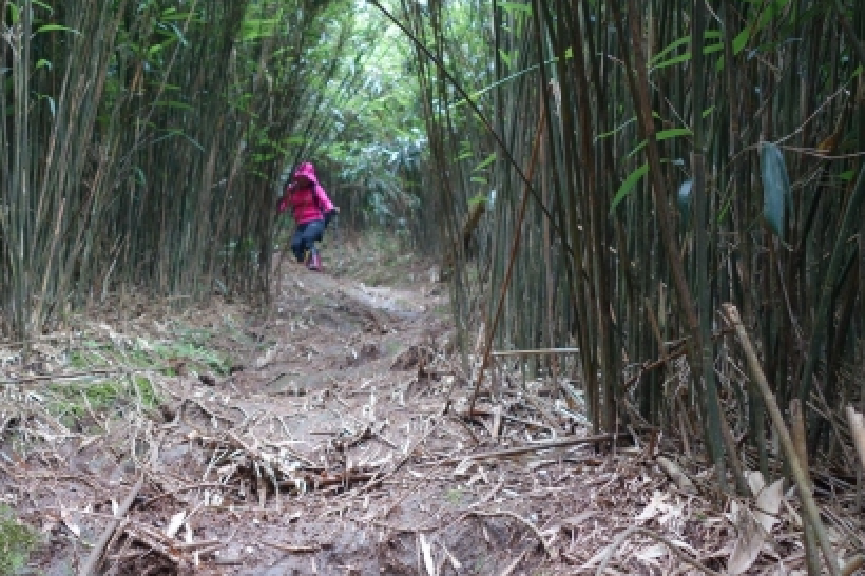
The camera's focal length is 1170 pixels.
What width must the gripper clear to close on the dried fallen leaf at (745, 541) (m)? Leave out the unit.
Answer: 0.07
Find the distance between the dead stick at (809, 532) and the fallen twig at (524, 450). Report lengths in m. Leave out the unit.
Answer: 1.17
